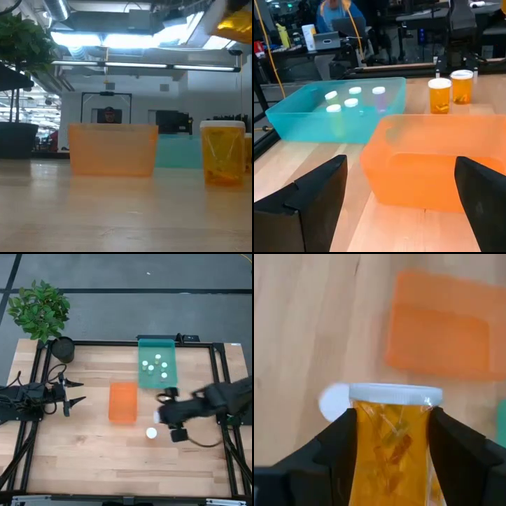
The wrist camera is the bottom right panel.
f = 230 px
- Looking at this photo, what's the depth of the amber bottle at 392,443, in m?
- That's 0.089 m.
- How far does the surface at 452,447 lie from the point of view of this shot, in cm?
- The depth is 7.7 cm.
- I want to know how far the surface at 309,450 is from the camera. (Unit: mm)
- Looks like 64 mm.
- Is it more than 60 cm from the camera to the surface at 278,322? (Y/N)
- N
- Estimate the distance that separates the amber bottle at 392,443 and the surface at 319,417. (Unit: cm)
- Best guess: 21.7 cm.
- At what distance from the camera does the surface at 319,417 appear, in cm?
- I'd estimate 28.8 cm.
